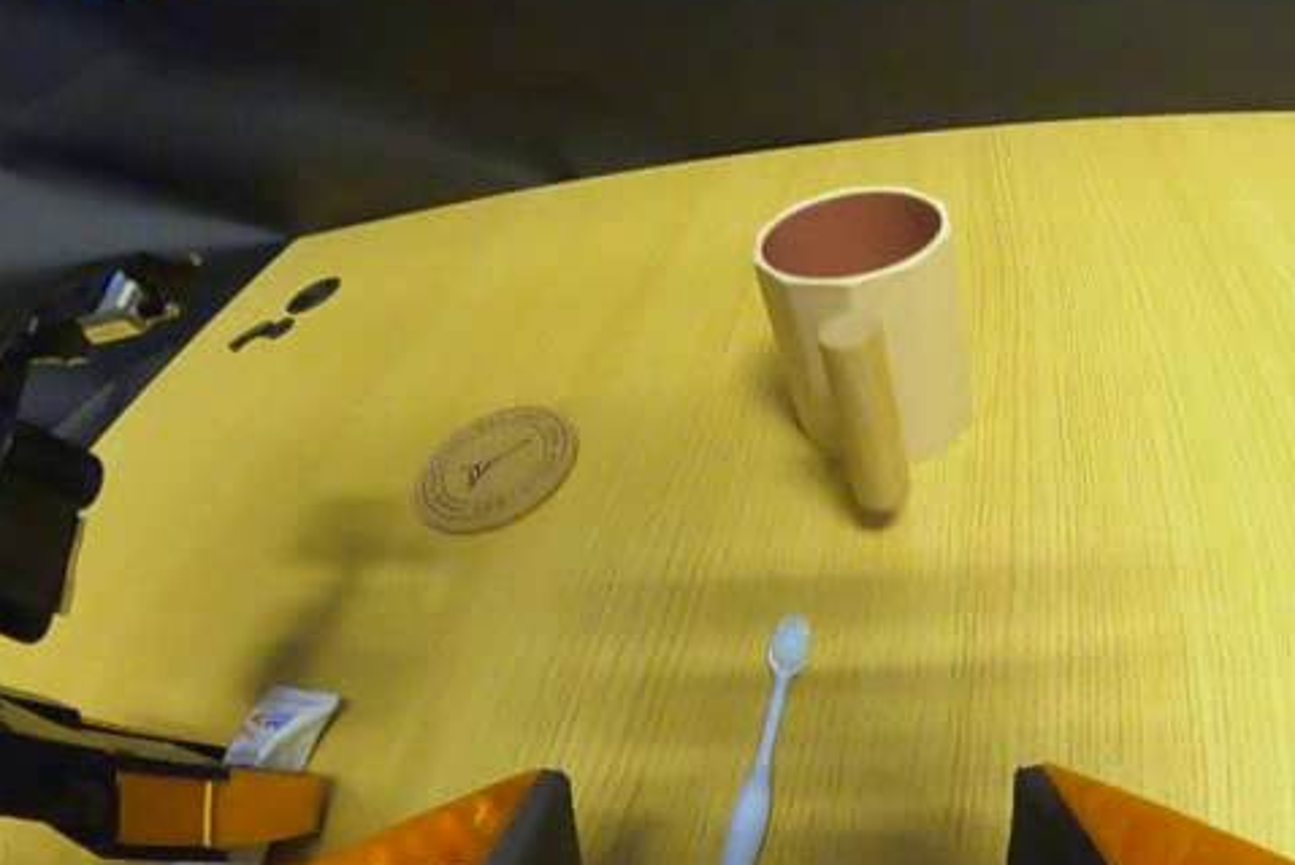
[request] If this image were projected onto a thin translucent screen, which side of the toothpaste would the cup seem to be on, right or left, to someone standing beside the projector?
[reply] Right
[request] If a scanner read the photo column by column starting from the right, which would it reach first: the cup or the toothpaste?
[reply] The cup
